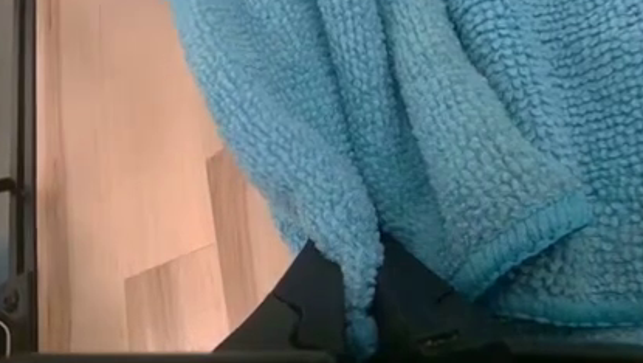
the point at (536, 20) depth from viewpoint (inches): 4
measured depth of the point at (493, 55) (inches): 4
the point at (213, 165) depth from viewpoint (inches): 6
